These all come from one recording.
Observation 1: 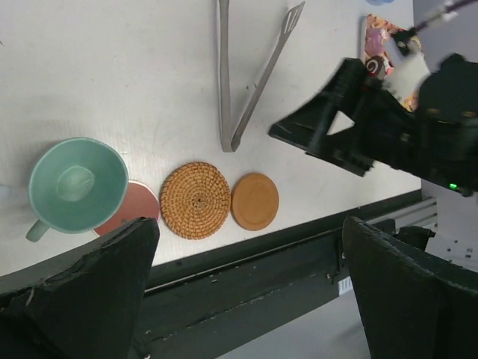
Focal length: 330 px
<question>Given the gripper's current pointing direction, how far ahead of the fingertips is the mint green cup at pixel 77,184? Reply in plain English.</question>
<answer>The fingertips would come level with the mint green cup at pixel 77,184 after a forward move of 150 millimetres.</answer>
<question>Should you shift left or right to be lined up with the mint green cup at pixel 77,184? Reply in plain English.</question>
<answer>For alignment with the mint green cup at pixel 77,184, the direction of travel is left.</answer>
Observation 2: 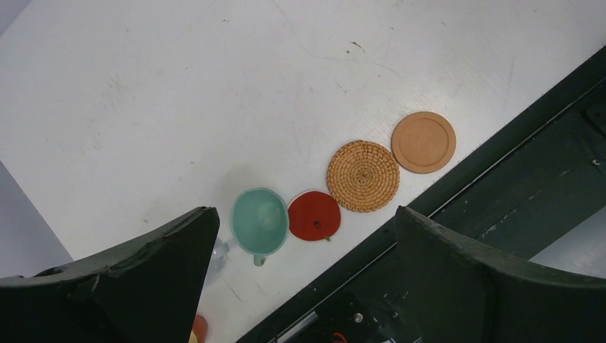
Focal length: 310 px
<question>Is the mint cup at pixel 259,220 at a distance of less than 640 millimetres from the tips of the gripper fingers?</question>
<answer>Yes</answer>
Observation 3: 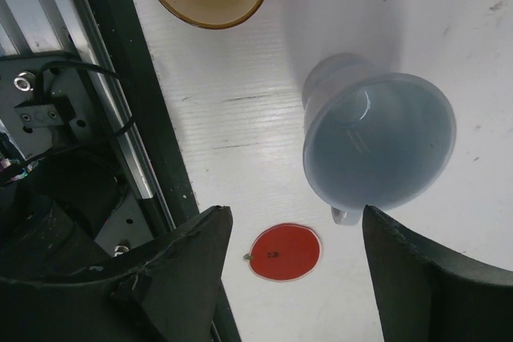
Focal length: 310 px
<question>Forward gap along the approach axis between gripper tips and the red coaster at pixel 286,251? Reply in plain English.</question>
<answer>Counting only the direction the gripper points, the red coaster at pixel 286,251 is ahead of the jaw tips by 71 millimetres.</answer>
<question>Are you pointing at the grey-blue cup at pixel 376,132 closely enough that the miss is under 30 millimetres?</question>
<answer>No</answer>
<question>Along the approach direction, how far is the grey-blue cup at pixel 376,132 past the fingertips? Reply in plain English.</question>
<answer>Ignoring sideways offset, the grey-blue cup at pixel 376,132 is ahead of the fingertips along the tool axis by 88 millimetres.</answer>
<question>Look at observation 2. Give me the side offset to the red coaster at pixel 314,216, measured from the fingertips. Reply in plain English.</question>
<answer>The lateral shift required before the jaws line up with the red coaster at pixel 314,216 is 13 millimetres right.</answer>
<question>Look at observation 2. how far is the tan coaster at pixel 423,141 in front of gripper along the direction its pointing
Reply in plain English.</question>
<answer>Along where the gripper points, the separation between its tips and the tan coaster at pixel 423,141 is 247 millimetres.</answer>
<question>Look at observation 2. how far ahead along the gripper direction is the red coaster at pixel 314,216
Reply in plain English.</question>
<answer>Only counting the approach direction, the red coaster at pixel 314,216 is forward of the fingertip plane by 178 millimetres.</answer>
